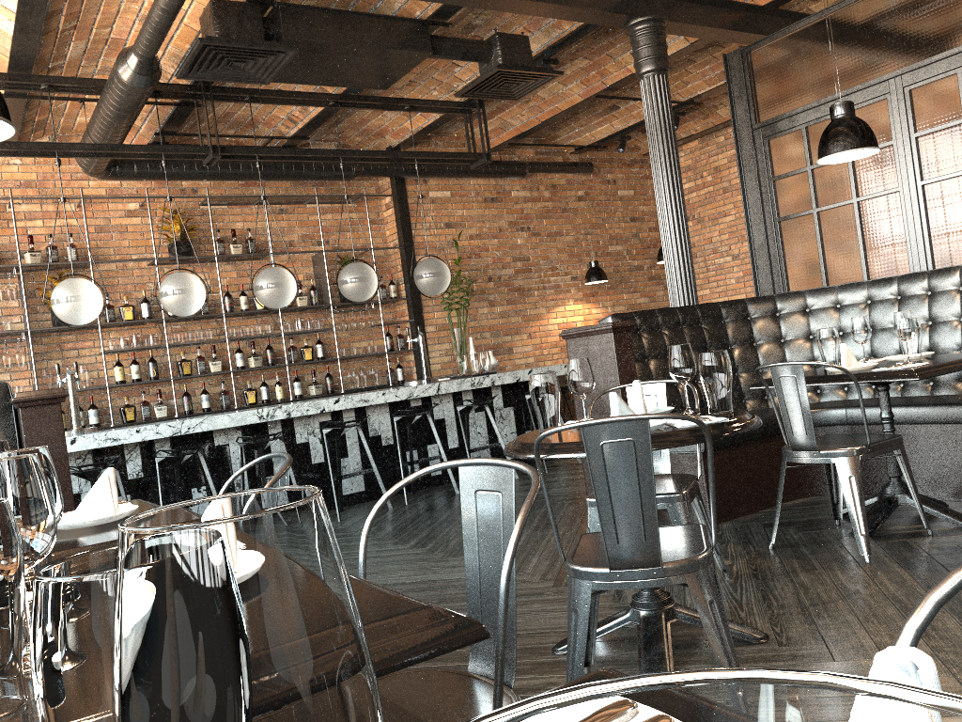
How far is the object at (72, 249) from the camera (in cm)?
761.1
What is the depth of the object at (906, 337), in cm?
382.9
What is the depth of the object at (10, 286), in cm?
724.6
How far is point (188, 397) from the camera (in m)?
7.990
